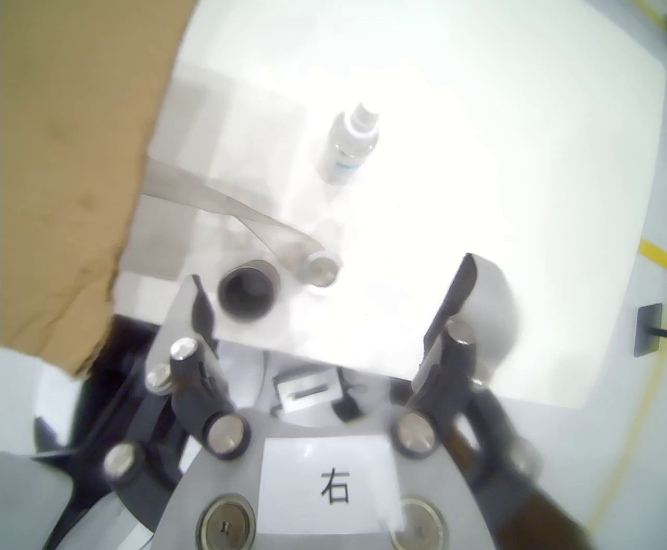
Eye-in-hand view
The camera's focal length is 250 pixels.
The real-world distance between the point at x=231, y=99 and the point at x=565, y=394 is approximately six hundred sixteen millimetres.
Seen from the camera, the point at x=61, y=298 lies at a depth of one hundred eighteen millimetres.
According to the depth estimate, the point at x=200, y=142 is two hundred sixty-five millimetres from the camera.
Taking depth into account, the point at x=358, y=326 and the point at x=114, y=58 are two hundred ninety-eight millimetres apart.
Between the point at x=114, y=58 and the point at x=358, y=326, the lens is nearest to the point at x=114, y=58.
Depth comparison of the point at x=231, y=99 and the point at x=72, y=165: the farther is the point at x=231, y=99.
